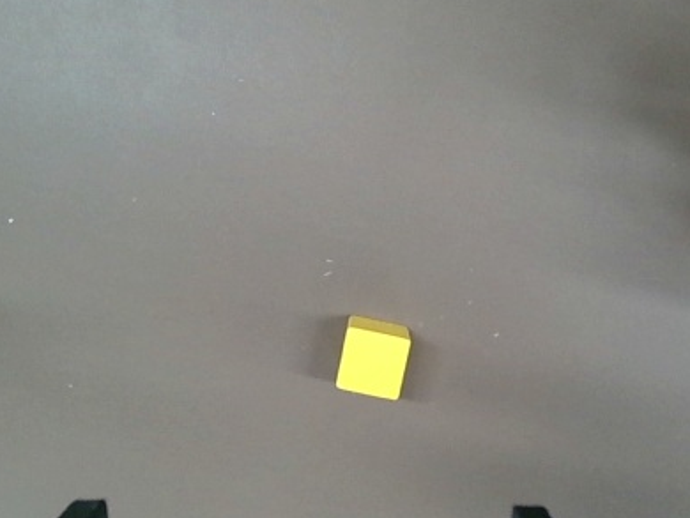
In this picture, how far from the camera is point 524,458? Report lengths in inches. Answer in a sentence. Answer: The z-distance from the camera to point 524,458 is 22.5 in.
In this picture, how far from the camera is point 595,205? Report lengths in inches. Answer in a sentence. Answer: The z-distance from the camera to point 595,205 is 21.4 in.
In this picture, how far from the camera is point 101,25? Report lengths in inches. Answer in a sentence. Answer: The z-distance from the camera to point 101,25 is 21.5 in.
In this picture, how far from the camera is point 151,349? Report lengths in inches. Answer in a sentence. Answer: The z-distance from the camera to point 151,349 is 22.7 in.
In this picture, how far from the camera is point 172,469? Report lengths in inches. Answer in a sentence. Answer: The z-distance from the camera to point 172,469 is 23.1 in.
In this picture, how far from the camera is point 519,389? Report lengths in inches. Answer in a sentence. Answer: The z-distance from the camera to point 519,389 is 22.3 in.
